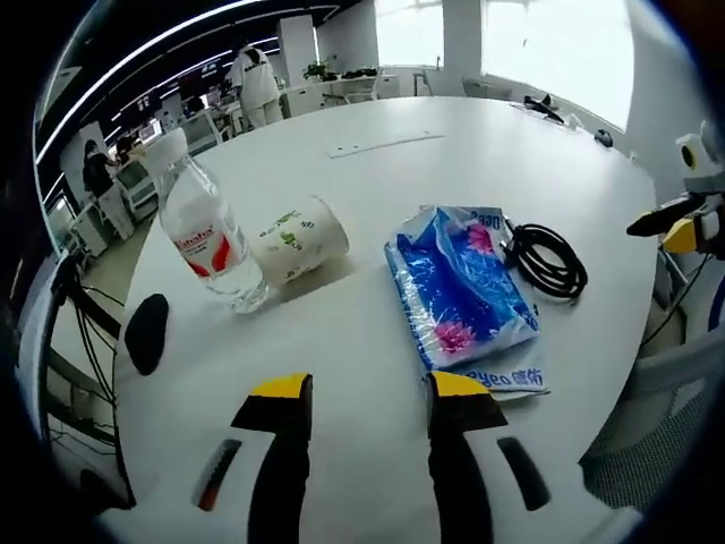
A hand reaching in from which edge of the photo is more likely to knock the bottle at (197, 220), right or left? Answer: Left
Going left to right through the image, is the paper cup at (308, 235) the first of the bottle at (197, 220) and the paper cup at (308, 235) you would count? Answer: No
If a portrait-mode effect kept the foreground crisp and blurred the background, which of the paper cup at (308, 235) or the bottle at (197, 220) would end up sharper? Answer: The bottle
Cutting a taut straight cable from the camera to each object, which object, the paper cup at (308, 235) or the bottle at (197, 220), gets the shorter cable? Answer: The bottle
